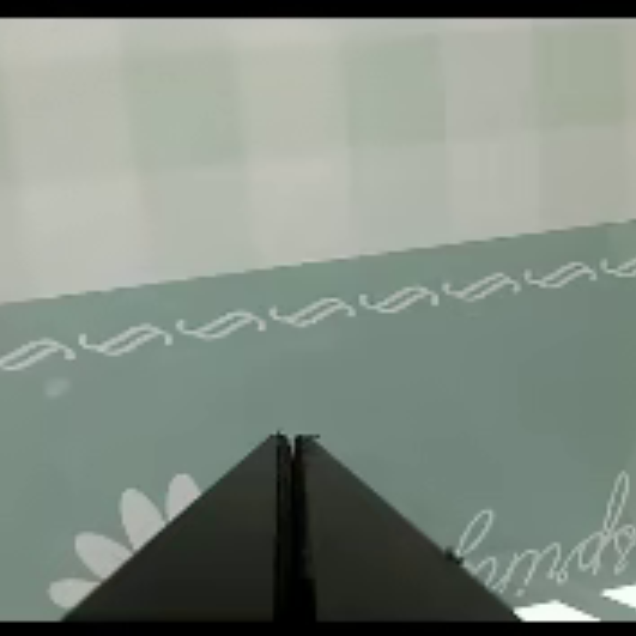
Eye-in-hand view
What's the depth of the point at (332, 120) in this frame?
31.8 cm
Can you tell how far the point at (422, 350) is from the camera?
33.9 cm
Depth-wise, the point at (84, 346) or the point at (547, 353): which comes first?
The point at (84, 346)
How much distance separates the camera from the point at (310, 66)?
31.3 cm
60 cm — is the point at (44, 246) closer than that to the camera? True or false?
True
please estimate depth for the point at (98, 149)
29.7 cm
